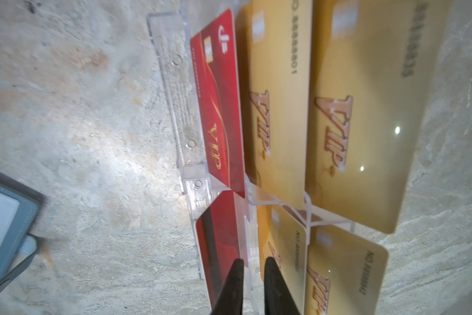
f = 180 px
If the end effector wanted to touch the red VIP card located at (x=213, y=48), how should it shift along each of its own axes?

1.7 cm to the left, then 9.5 cm up, then 4.7 cm forward

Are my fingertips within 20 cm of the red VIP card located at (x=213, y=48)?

yep

